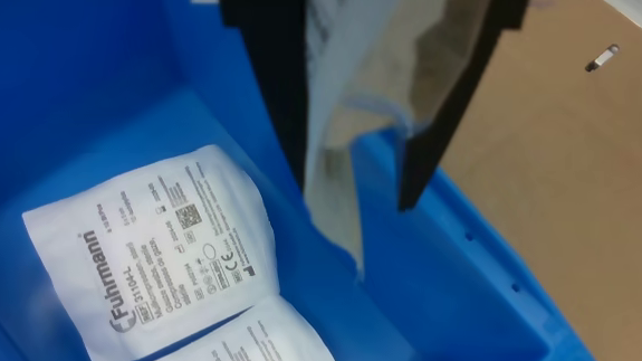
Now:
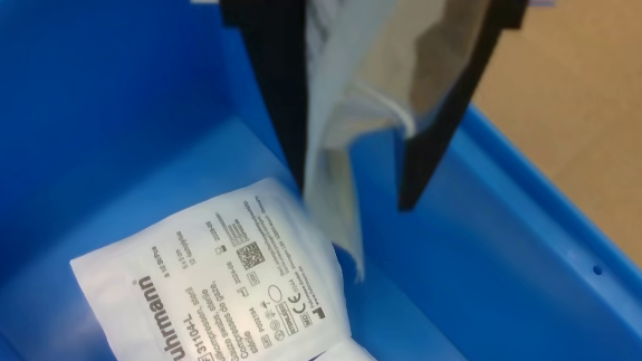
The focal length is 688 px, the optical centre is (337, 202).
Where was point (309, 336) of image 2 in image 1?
[239, 291]
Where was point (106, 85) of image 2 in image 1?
[60, 54]
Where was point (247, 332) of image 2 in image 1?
[181, 285]
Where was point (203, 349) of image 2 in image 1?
[140, 298]
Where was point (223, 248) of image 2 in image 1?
[163, 208]
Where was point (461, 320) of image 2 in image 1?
[380, 282]
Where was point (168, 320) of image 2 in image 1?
[108, 271]
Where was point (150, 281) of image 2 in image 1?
[93, 235]
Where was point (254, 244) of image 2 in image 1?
[192, 206]
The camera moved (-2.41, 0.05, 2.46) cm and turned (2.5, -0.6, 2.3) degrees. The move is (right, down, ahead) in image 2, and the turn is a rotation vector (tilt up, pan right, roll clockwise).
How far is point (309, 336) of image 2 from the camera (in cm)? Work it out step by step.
In image 1: (239, 291)
Lens distortion: small
With the camera's turn undone = (239, 291) rotated by (-2.5, 0.6, -2.3) degrees = (250, 325)
Disparity in x = 250 - 309 = -59 px
Pixels from centre = 250 - 337 = -87 px
Depth = (focal length · move right - pixels from centre · move ahead) / disparity = (688 · (-2.41) - (-87) · 2.46) / (-59) = (-1658.08 - (-214.02)) / (-59) = -1444.06 / (-59) = 24.5 cm
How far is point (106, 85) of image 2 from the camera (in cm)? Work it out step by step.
In image 1: (60, 54)
Lens distortion: small
With the camera's turn undone = (60, 54) rotated by (-2.5, 0.6, -2.3) degrees = (65, 97)
Disparity in x = 65 - 106 = -41 px
Pixels from centre = 65 - 337 = -272 px
Depth = (focal length · move right - pixels from centre · move ahead) / disparity = (688 · (-2.41) - (-272) · 2.46) / (-41) = (-1658.08 - (-669.12)) / (-41) = -988.96 / (-41) = 24.1 cm
